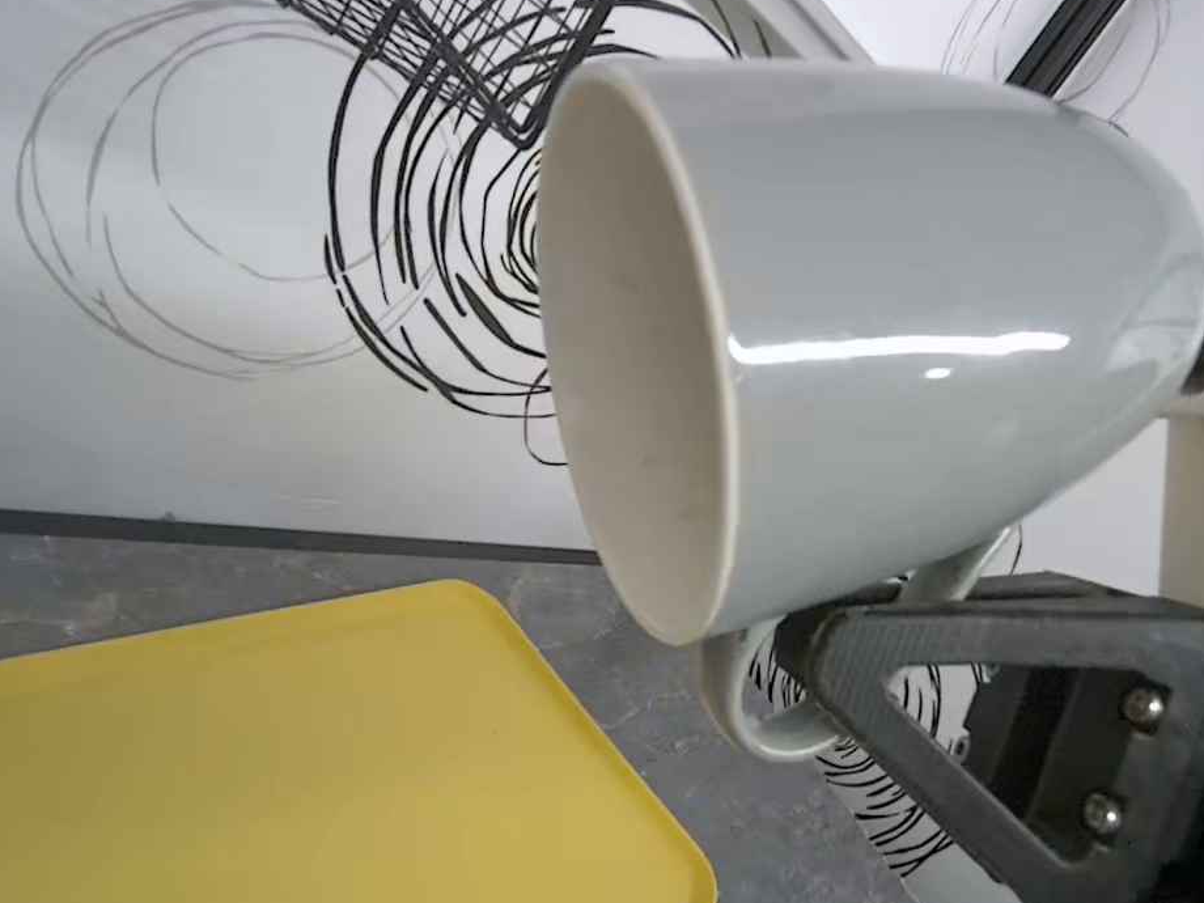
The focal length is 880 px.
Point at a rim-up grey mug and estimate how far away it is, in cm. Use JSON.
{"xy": [874, 276], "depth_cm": 11.3}
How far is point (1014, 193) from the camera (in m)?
0.126
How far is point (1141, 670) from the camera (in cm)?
16.4
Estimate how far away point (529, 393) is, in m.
0.653
